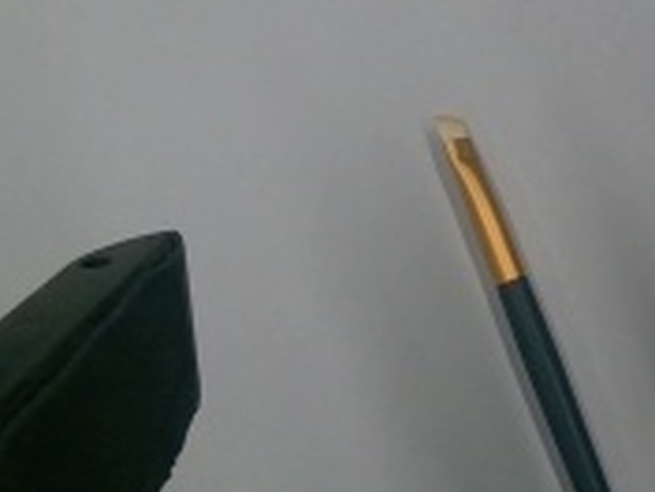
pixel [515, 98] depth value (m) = 0.19
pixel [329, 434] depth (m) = 0.18
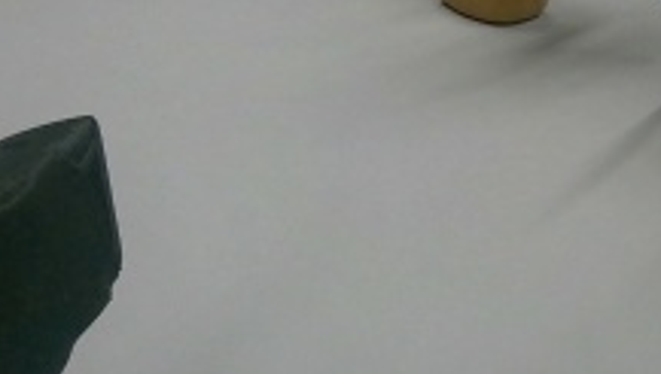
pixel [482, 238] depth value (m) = 0.24
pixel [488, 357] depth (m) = 0.20
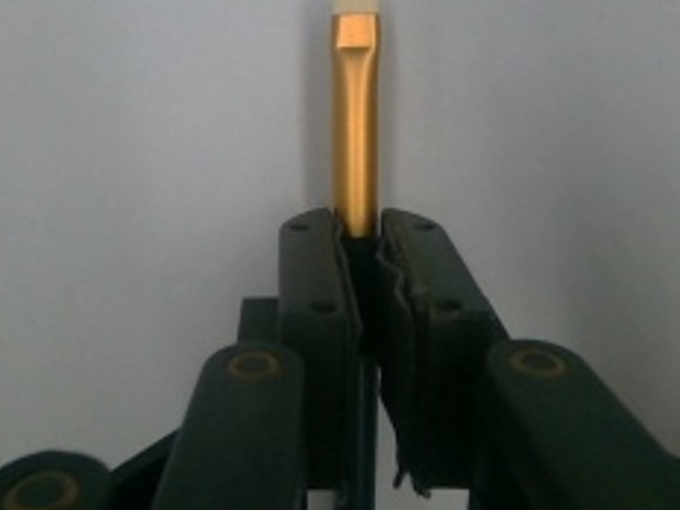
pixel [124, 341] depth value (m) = 0.11
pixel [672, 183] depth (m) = 0.12
